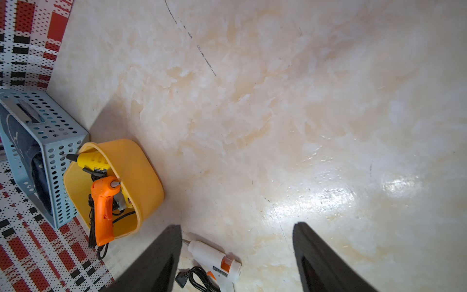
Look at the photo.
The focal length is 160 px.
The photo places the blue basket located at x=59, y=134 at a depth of 0.341 meters.
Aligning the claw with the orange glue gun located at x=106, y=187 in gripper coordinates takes 0.207 meters to the left and 0.086 meters down.
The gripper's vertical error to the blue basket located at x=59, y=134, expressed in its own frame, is 0.048 meters down.
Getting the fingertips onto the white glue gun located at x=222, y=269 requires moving 0.021 meters to the left, 0.220 meters down and 0.101 meters forward.
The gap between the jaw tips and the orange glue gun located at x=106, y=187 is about 0.265 meters.
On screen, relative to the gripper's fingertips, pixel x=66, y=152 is higher.
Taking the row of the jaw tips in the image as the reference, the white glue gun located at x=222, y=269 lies below it.
